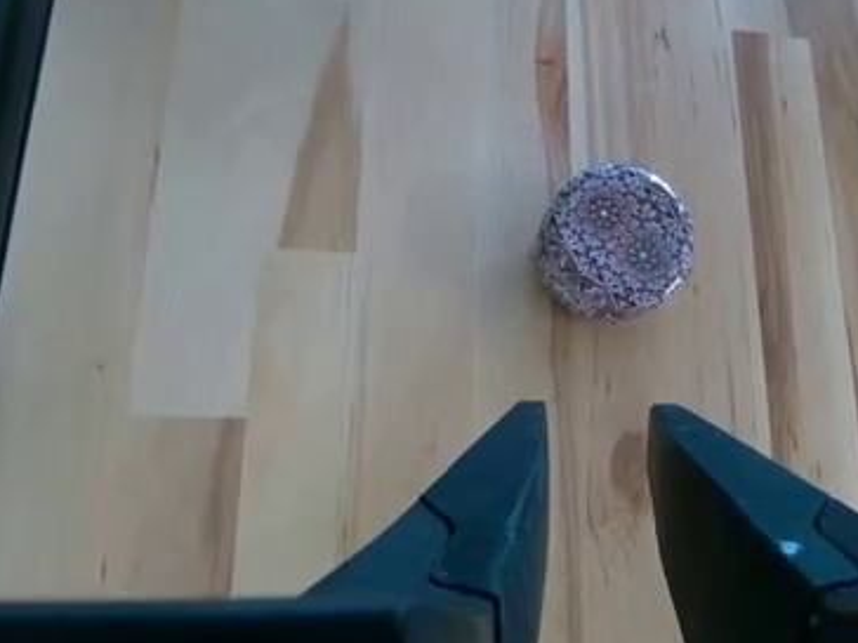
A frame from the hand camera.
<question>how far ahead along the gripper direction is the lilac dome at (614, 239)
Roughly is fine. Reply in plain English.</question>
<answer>That'd be 199 mm.</answer>
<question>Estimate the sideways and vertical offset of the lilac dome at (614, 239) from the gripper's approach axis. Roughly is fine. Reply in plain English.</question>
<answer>The gripper should go 19 mm right and 28 mm down.</answer>
